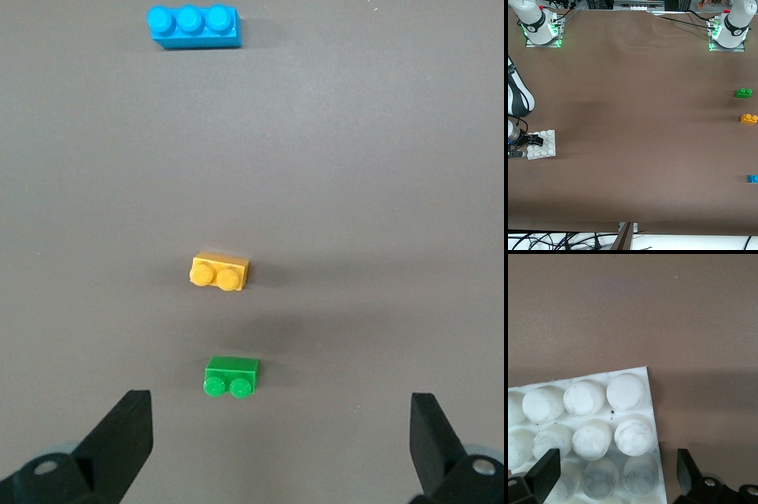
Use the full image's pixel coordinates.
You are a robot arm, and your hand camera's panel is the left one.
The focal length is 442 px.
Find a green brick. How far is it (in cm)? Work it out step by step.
Position in the image: (233, 376)
Edge pixels: (205, 375), (256, 379)
Size in the image = √((256 − 205)² + (379 − 375)²) = 51 px
Real size ≈ 6.5 cm
Depth = focal length × real size ÷ size in the image = 442 × 6.5 ÷ 51 = 56.3 cm
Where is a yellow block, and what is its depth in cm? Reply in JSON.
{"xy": [221, 272], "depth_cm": 51.2}
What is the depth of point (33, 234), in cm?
55.7
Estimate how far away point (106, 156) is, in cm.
54.1
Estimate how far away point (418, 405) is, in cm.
13.7
